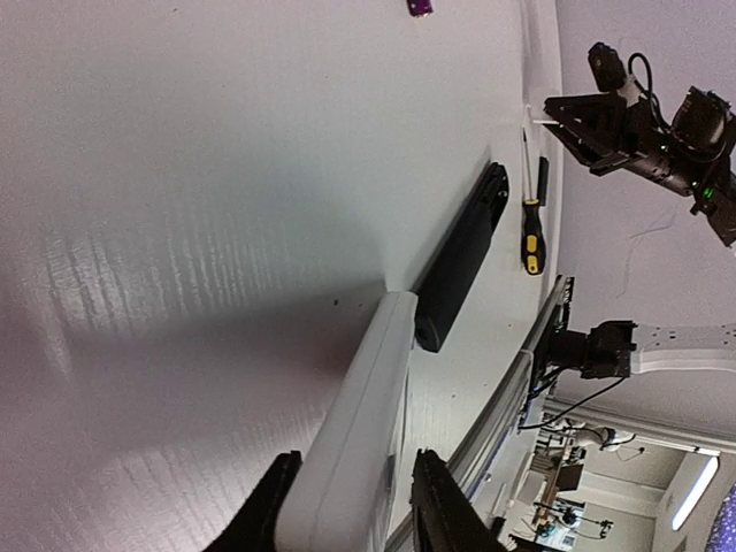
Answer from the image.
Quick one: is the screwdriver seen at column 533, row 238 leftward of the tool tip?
No
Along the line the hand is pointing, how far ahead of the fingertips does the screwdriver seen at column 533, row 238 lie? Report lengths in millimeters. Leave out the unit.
293
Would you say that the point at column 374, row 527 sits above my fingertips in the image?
No
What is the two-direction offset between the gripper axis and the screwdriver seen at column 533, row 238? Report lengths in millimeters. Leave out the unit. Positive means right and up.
180, -45
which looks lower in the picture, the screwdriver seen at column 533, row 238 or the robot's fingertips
The robot's fingertips
